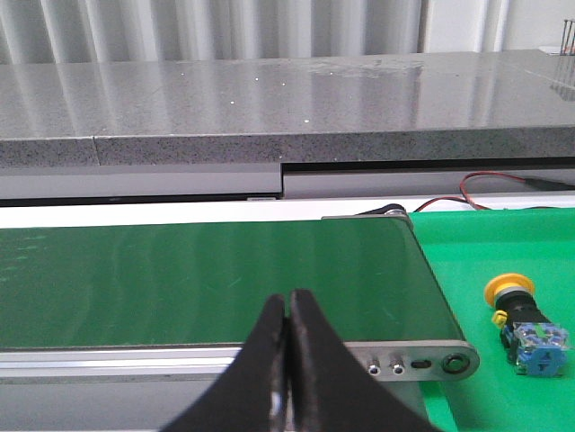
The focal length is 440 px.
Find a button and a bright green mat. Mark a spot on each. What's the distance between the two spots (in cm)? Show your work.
Button: pixel (523, 322), depth: about 32.1 cm
Bright green mat: pixel (503, 244), depth: about 46.7 cm
Gap across the image: about 7.2 cm
Depth gap = 46.7 - 32.1 = 14.6 cm
Total distance = sqrt(gap across the image^2 + depth gap^2) = sqrt(7.2^2 + 14.6^2) = 16.3 cm
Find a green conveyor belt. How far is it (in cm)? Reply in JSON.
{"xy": [207, 280], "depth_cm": 31.9}
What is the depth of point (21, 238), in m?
0.382
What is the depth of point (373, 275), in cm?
31.6
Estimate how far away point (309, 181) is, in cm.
57.3
